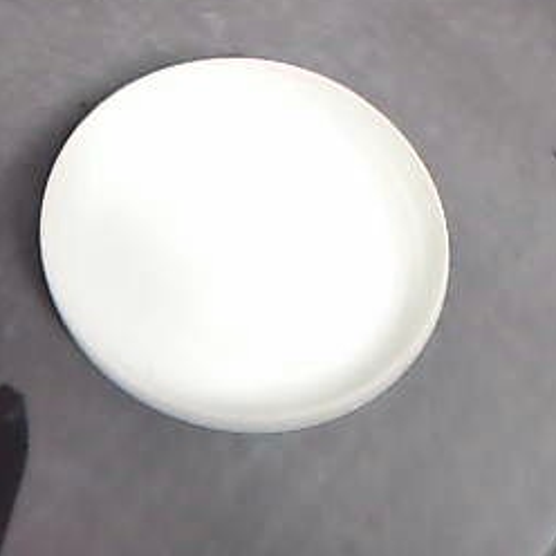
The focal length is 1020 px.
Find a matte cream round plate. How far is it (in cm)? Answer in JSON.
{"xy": [247, 243], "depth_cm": 52.8}
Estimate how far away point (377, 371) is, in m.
0.510
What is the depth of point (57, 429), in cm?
47.4
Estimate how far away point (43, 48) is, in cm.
54.9
